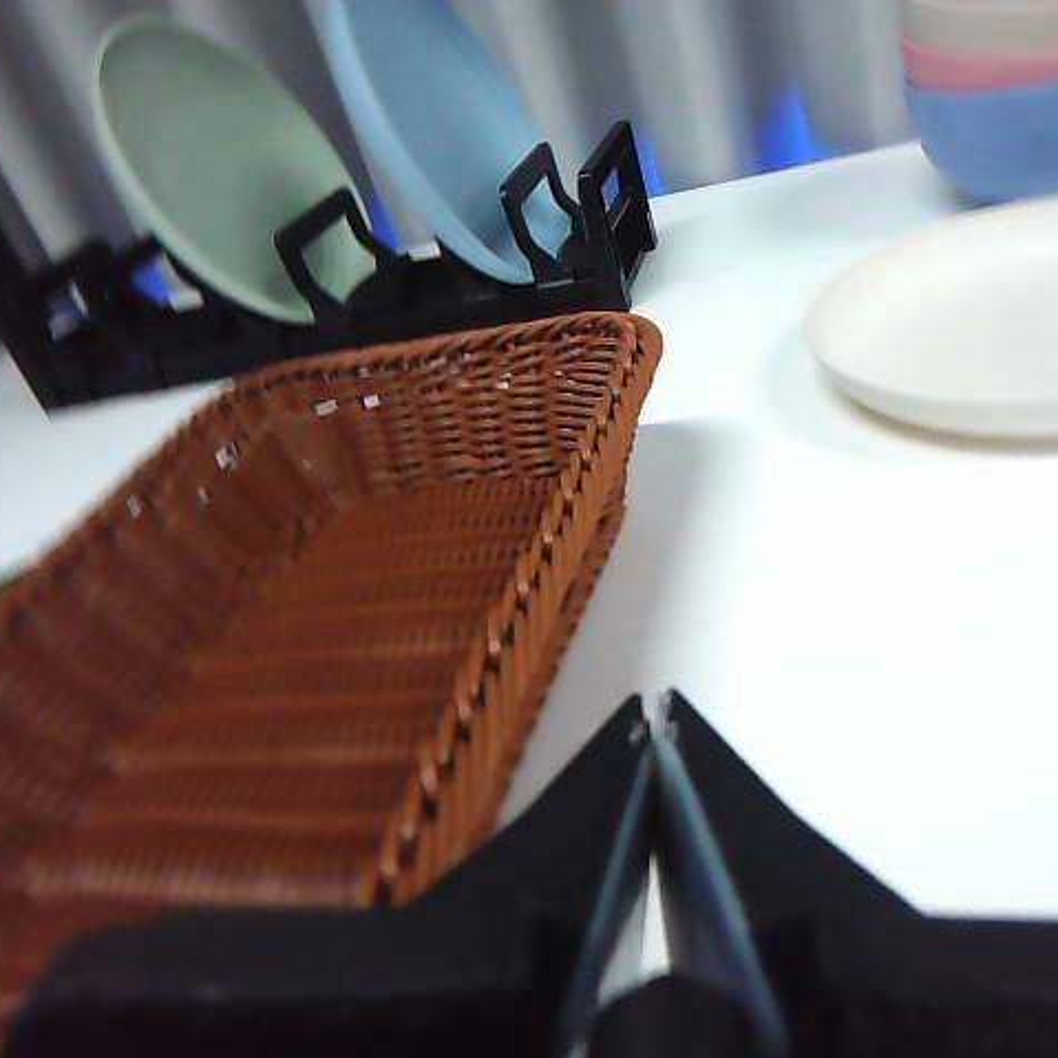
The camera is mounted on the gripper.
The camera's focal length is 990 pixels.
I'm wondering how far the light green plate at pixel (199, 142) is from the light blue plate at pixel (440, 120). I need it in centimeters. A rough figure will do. 15 centimeters
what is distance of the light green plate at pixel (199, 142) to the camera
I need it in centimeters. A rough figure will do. 59 centimeters
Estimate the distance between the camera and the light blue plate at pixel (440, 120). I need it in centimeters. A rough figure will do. 57 centimeters
